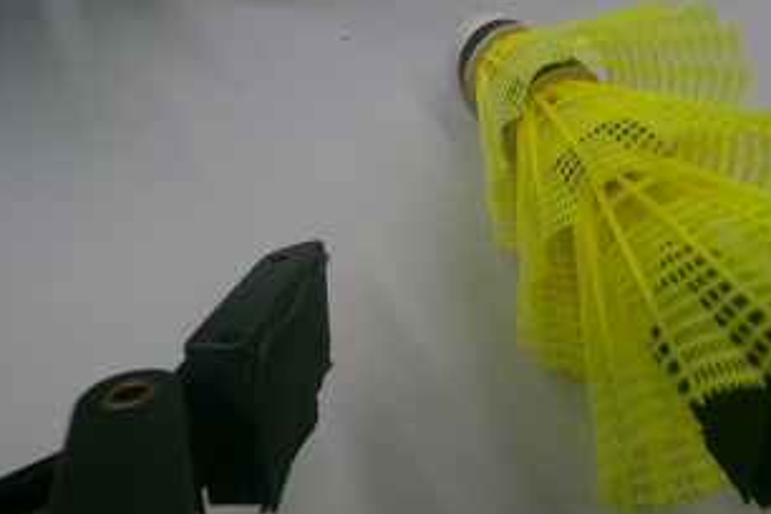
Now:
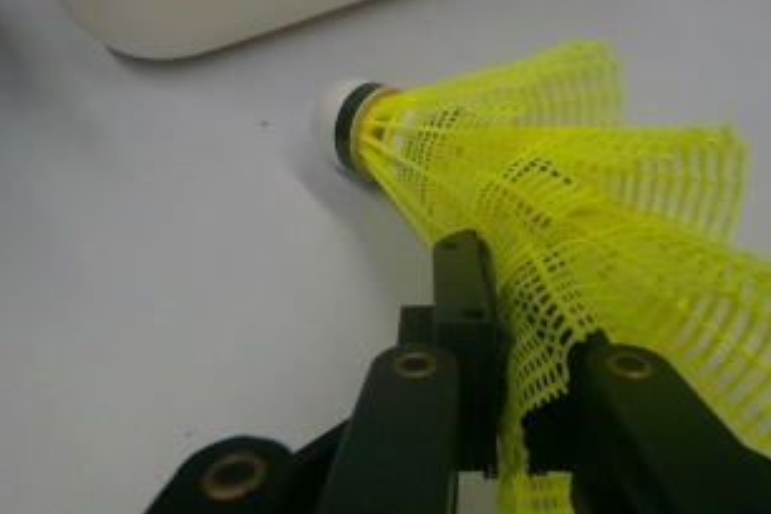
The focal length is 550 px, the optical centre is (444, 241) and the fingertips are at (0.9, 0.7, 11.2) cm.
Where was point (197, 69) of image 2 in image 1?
out of view
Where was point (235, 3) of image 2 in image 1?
out of view
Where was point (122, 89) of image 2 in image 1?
[223, 5]
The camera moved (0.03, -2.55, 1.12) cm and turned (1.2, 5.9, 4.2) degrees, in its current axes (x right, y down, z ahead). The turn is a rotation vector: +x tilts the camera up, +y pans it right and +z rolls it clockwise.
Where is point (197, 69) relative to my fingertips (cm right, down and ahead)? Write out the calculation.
Match in image 1: out of view, so can't triangulate
Depth by eye ≈ 19.2 cm
Right of the camera = (x - centre x) × depth / focal length = (197 - 444) × 19.2 / 550 = -8.6 cm
Down from the camera = (y - centre y) × depth / focal length = (69 - 241) × 19.2 / 550 = -6.0 cm
Offset = (right, down, depth) - fingertips = (-8.6, -6.0, 19.2) - (0.9, 0.7, 11.2) = (-9.5, -6.7, 8.0) cm
If I closed now, would that point be between the fingertips? no
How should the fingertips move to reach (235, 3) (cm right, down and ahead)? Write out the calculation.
Match in image 1: out of view, so can't triangulate
Depth by eye ≈ 18.3 cm
Right of the camera = (x - centre x) × depth / focal length = (235 - 444) × 18.3 / 550 = -7.0 cm
Down from the camera = (y - centre y) × depth / focal length = (3 - 241) × 18.3 / 550 = -7.9 cm
Offset = (right, down, depth) - fingertips = (-7.0, -7.9, 18.3) - (0.9, 0.7, 11.2) = (-7.9, -8.6, 7.1) cm
If I closed now, would that point be between the fingertips? no
